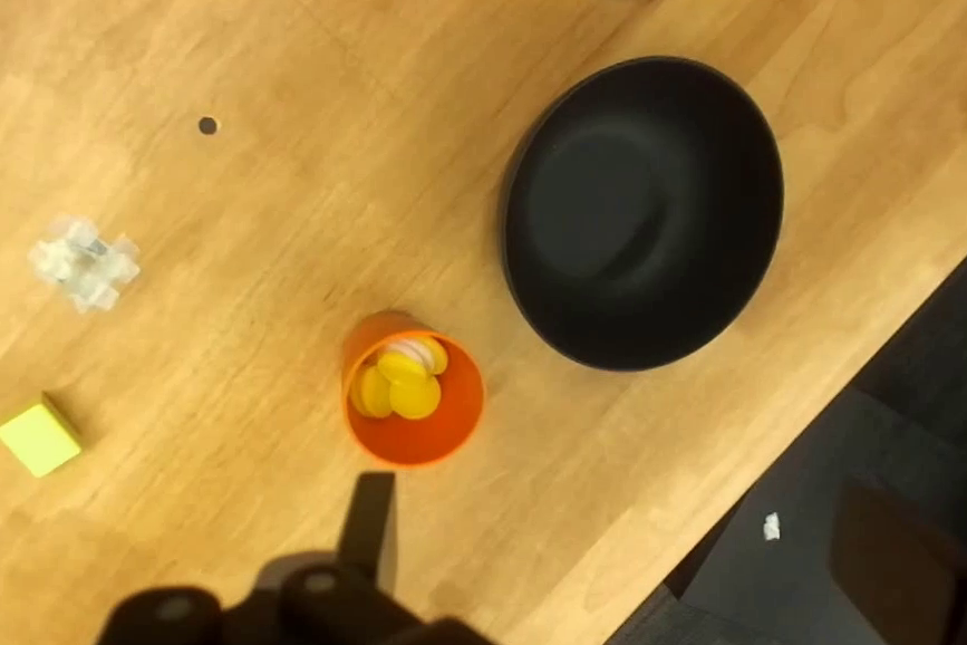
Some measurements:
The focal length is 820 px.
Input: In this frame rotated by 180 degrees, is the yellow block at x=39, y=439 to the left or right of the cup?
[A] left
[B] right
Output: B
Input: Which way should the wrist camera pan, left or right, to push the yellow block at x=39, y=439 out of the image soonest?
[A] left
[B] right
Output: B
Input: Which way should the camera turn, right or left, for the bowl at x=635, y=213 to still be visible after whatever is at the centre of the current view has left the frame?
[A] right
[B] left
Output: A
